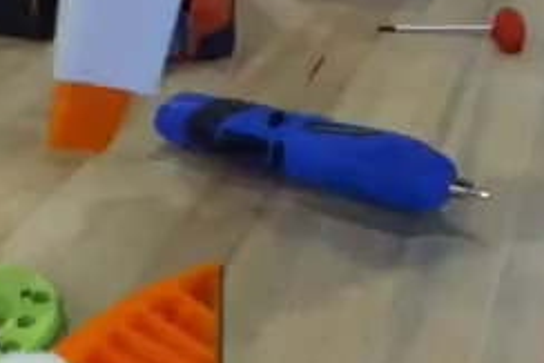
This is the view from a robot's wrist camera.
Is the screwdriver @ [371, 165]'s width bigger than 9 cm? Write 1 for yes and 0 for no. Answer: 0
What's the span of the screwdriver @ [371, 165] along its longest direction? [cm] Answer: 22.4
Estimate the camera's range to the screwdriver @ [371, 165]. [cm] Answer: 48.4
